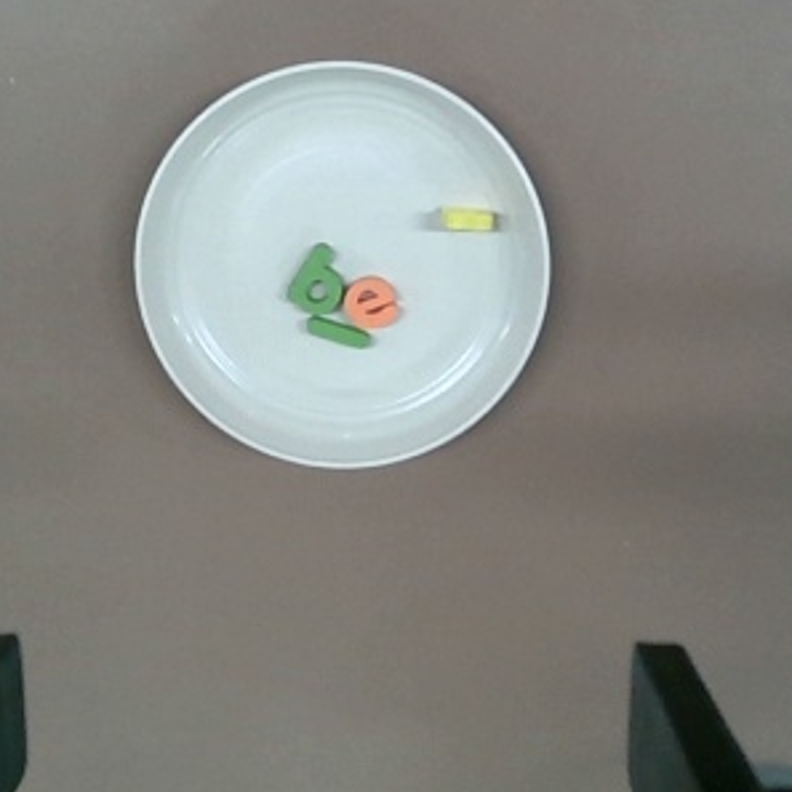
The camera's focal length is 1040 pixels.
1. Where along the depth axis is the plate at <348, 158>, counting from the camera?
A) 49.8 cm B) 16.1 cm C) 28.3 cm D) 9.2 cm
A
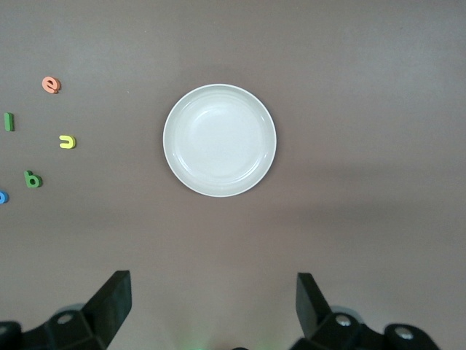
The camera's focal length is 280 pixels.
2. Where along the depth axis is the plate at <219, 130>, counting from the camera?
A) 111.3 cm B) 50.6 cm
B
